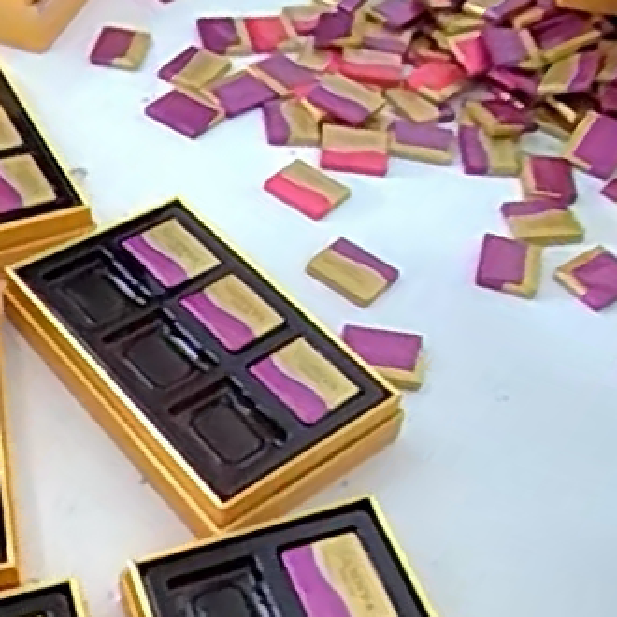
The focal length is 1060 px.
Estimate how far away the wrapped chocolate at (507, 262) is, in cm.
56.9
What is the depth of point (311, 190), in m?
0.598
